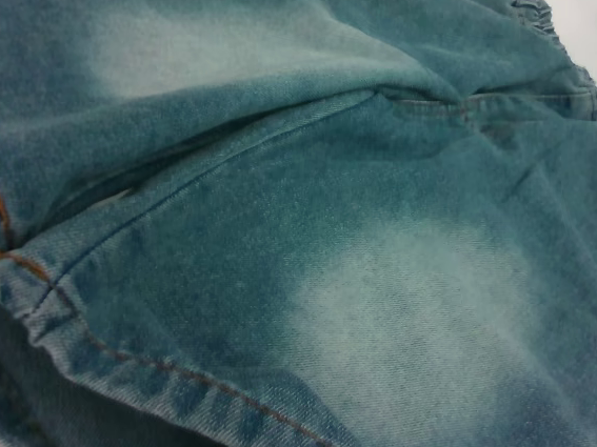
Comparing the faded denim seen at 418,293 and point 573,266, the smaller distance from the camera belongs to the faded denim seen at 418,293.
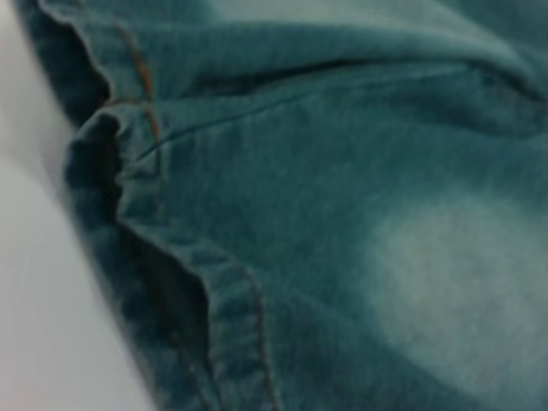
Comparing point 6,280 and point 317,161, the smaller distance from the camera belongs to point 6,280.
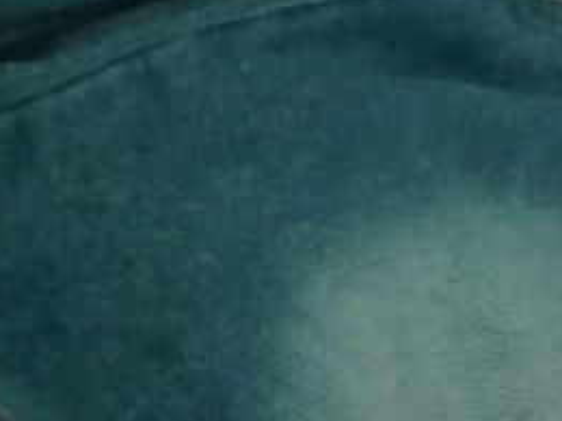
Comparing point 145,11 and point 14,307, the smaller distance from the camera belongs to point 14,307.
